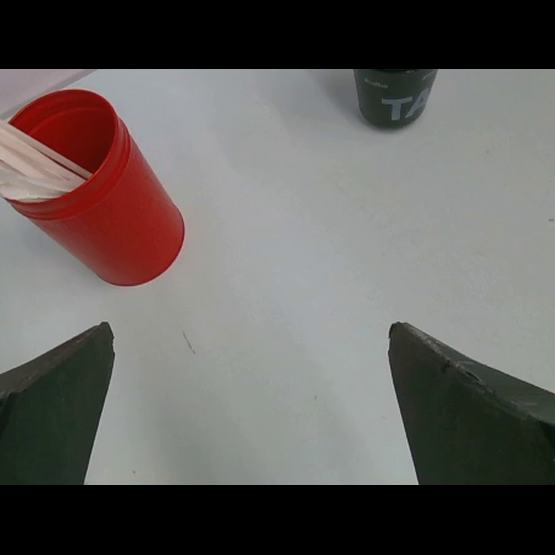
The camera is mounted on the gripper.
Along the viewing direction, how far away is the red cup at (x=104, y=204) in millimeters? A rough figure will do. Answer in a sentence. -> The camera sees the red cup at (x=104, y=204) at a depth of 348 mm.
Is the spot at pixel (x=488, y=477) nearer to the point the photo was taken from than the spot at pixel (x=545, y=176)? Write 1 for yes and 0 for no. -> 1
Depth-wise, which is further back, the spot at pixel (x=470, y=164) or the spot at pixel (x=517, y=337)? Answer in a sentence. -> Ranking the spot at pixel (x=470, y=164) and the spot at pixel (x=517, y=337) by depth, the farther comes out as the spot at pixel (x=470, y=164).
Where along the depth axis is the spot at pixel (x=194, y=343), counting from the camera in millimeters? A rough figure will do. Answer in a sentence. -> The spot at pixel (x=194, y=343) is at a depth of 433 mm.
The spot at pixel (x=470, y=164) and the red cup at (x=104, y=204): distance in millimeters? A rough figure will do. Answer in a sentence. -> The real-world distance between the spot at pixel (x=470, y=164) and the red cup at (x=104, y=204) is approximately 336 mm.
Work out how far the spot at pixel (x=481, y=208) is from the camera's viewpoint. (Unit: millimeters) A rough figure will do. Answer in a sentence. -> Measured from the camera, the spot at pixel (x=481, y=208) is 442 mm away.
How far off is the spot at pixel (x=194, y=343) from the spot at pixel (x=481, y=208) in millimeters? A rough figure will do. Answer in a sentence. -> The 3D distance between the spot at pixel (x=481, y=208) and the spot at pixel (x=194, y=343) comes to 289 mm.
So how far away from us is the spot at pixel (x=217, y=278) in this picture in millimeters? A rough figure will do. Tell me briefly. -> The spot at pixel (x=217, y=278) sits 455 mm from the camera.
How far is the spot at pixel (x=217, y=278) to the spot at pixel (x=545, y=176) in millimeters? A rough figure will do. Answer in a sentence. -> The spot at pixel (x=217, y=278) and the spot at pixel (x=545, y=176) sit about 316 mm from each other.
